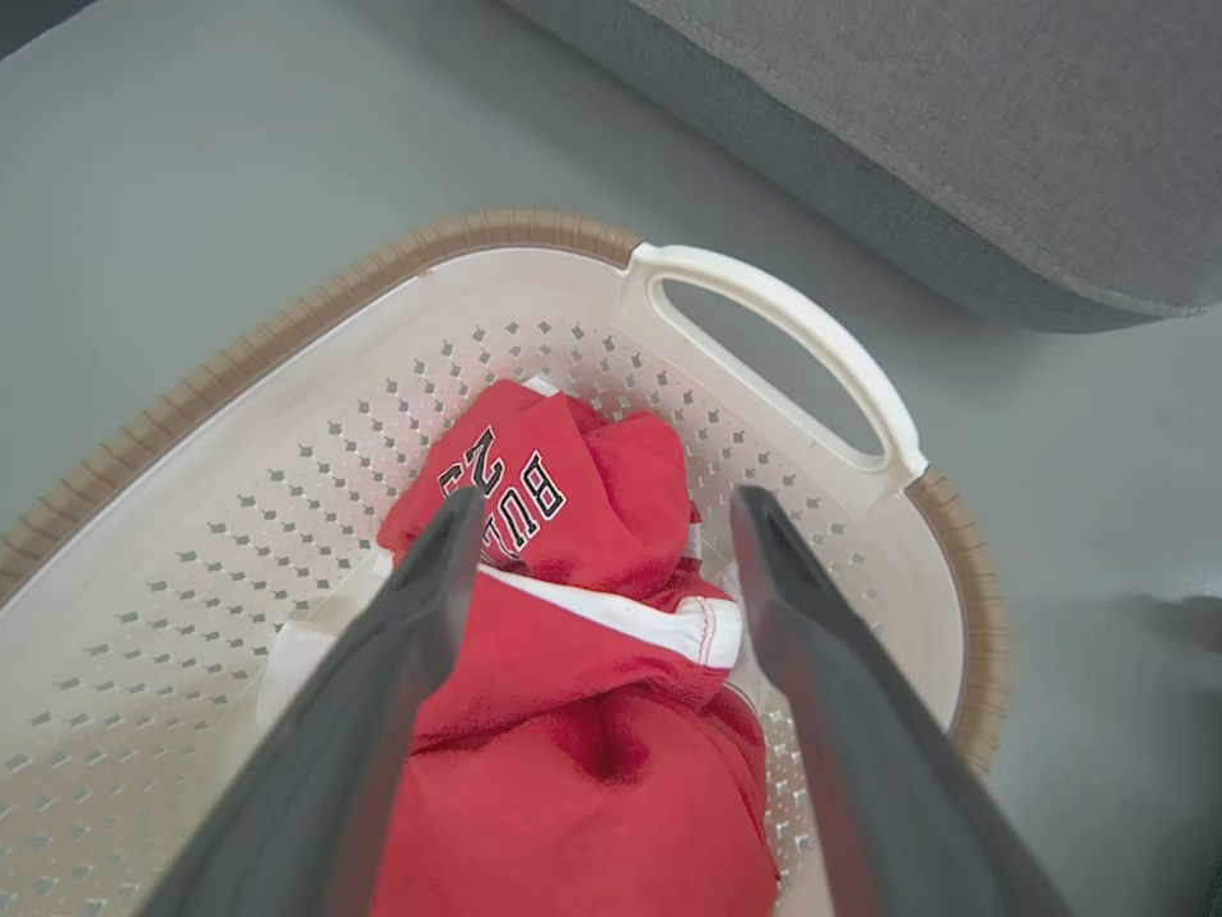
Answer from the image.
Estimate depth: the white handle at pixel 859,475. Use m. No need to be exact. Estimated at 0.20 m.
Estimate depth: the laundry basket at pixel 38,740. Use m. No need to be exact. Estimated at 0.19 m.
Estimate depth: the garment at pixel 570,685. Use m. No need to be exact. Estimated at 0.18 m.
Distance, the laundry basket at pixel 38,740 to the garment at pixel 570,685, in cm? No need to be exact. The distance is about 17 cm.
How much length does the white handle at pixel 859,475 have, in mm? It's 112 mm long.
